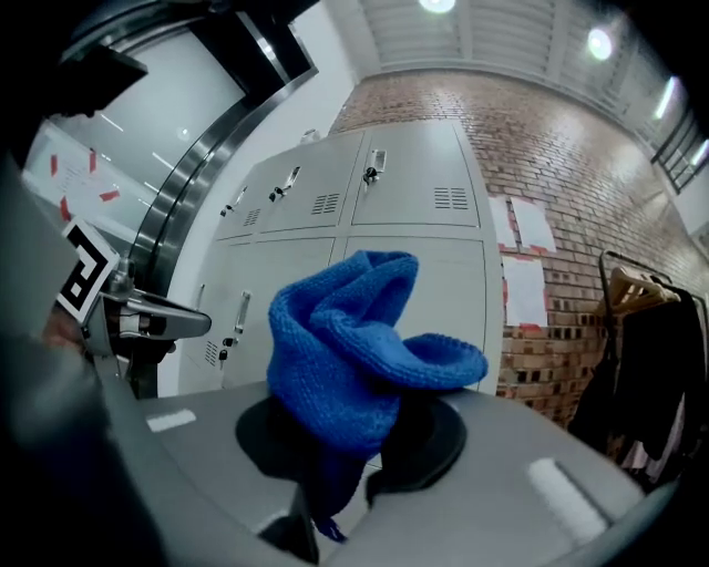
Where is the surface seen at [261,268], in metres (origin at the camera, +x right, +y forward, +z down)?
(-0.244, 0.401, -0.036)

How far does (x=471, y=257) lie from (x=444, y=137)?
40.0 centimetres

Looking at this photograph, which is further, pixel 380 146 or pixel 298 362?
pixel 380 146

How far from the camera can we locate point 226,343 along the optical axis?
330mm

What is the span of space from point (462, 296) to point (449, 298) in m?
0.022

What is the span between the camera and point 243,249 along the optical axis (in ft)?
1.499

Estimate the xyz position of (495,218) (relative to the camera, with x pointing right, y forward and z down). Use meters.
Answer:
(0.702, 0.669, -0.321)

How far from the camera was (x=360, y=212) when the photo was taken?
358 millimetres

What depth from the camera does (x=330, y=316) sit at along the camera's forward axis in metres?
0.068

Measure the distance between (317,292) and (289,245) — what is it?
0.361m

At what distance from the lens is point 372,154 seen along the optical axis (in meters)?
0.417

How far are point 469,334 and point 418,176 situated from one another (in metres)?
0.354

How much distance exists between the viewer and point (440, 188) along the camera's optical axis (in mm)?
317

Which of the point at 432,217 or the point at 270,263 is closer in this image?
the point at 432,217

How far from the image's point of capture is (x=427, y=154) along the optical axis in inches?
14.18

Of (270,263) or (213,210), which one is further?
(213,210)

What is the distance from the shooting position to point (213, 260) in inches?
20.03

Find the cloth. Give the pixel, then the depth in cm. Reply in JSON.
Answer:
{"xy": [355, 344], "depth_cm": 6.4}
